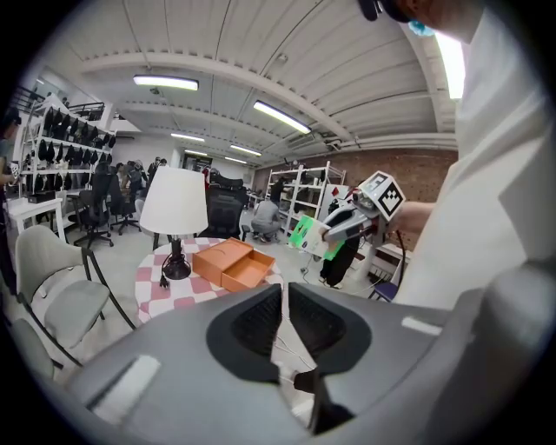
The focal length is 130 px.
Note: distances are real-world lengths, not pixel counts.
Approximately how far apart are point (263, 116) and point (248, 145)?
6.928 ft

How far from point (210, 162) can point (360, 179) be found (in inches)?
211.87

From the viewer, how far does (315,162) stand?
3.777 m

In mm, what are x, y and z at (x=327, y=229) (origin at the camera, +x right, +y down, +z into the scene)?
(106, 18, 283)

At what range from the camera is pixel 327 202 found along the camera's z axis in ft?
8.485

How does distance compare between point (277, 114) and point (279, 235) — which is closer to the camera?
point (277, 114)

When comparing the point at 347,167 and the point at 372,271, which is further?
the point at 347,167

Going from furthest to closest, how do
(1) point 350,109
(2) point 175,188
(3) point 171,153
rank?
1. (3) point 171,153
2. (1) point 350,109
3. (2) point 175,188

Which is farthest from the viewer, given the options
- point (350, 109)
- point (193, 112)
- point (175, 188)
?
point (193, 112)

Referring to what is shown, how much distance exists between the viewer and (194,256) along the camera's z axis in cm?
41.8

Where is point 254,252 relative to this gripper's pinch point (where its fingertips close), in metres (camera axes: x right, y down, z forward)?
(-0.133, 0.101, 0.509)

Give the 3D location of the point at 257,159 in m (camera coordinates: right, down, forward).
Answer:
(-0.919, -2.545, 5.087)

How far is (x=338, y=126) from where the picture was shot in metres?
2.288

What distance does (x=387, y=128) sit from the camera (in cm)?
176.6

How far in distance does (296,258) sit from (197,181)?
7.536ft

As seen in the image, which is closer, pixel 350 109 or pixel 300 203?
pixel 350 109

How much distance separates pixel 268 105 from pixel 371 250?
119.02 inches

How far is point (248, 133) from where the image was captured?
3636 mm

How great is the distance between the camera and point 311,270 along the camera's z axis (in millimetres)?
2058

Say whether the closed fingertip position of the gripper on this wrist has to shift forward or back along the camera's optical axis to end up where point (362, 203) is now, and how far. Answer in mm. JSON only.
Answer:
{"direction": "forward", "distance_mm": 150}

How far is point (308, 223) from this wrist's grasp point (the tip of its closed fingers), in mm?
185

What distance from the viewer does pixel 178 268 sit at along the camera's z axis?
0.372m

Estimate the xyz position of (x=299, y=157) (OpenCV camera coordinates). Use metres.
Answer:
(0.712, -2.308, 4.481)

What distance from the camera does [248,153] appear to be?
488.5 centimetres

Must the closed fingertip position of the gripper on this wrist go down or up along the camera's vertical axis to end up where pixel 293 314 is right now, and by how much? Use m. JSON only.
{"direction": "down", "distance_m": 0.029}

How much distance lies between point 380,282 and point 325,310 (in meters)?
2.797

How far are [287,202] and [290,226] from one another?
732mm
